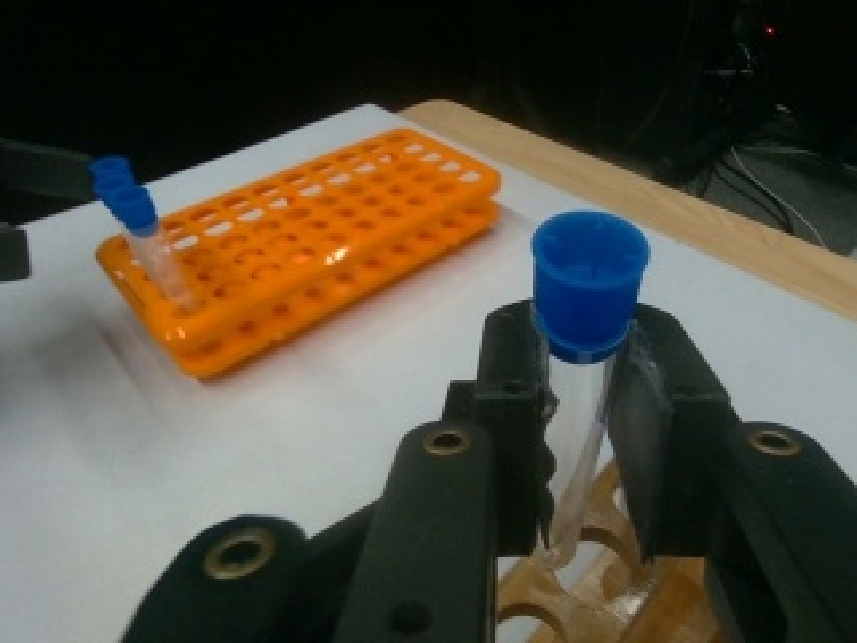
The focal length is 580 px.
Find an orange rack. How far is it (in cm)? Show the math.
Position in the image: (293, 245)
Edge pixels: (141, 315), (493, 171)
Size in pixels = sqrt((493 - 141)^2 + (315 - 171)^2) = 380 px
True size: about 23.8 cm
Depth = focal length * true size / size in pixels = 580 * 23.8 / 380 = 36.3 cm
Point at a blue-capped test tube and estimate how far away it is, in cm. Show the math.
Position in the image: (124, 194)
Edge pixels: (101, 159), (195, 309)
Size in pixels = sqrt((195 - 101)^2 + (309 - 159)^2) = 177 px
True size: about 8.7 cm
Depth = focal length * true size / size in pixels = 580 * 8.7 / 177 = 28.5 cm
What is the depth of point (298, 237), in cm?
36.5
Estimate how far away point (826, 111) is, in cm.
161.1
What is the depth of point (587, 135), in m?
1.60
